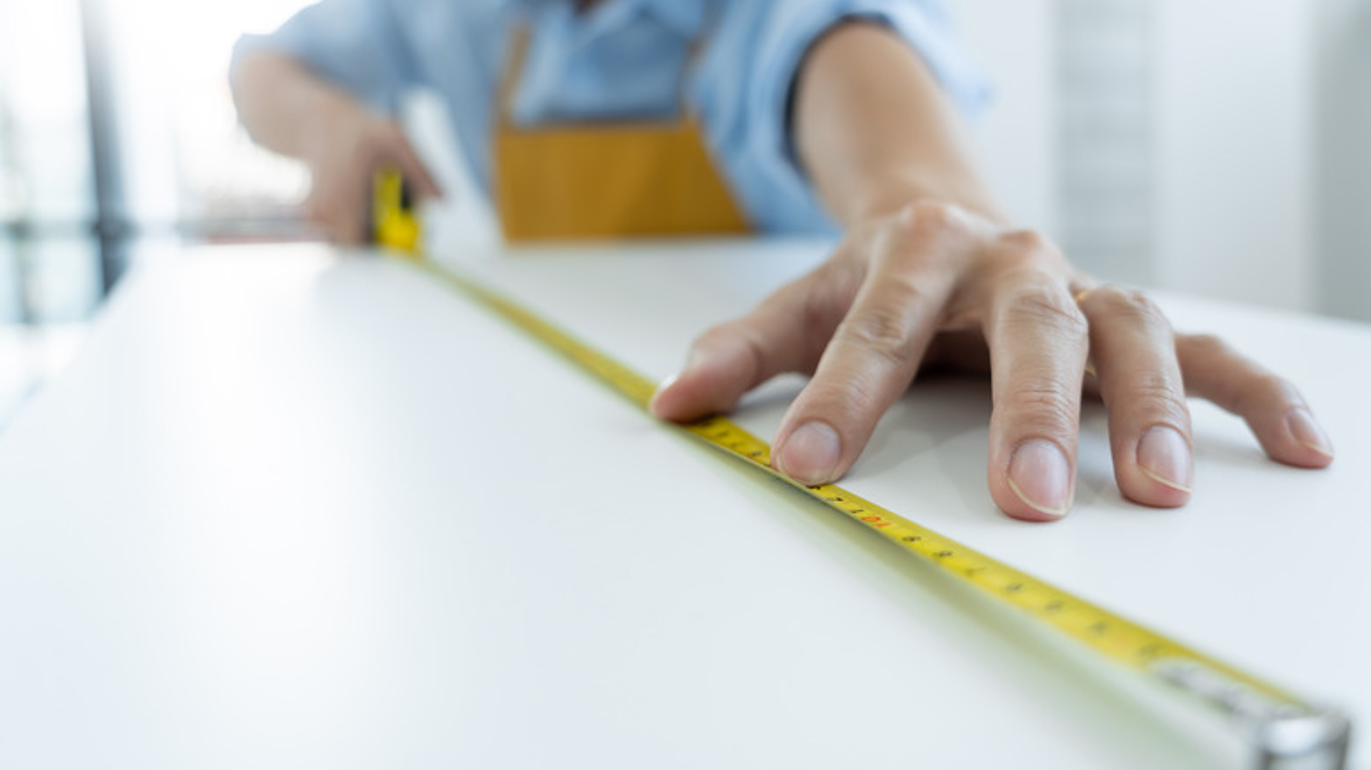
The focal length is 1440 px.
Input: is point <311, 32> closer than 2 metres to the camera
Output: yes
Input: is the yellow tape measure @ <394, 213> closer than 3 metres to the camera
Output: yes
Input: is the mustard apron @ <603, 176> closer than 3.1 metres to the camera
Output: yes
Input: is point <624, 180> closer than 3 metres to the camera
Output: yes
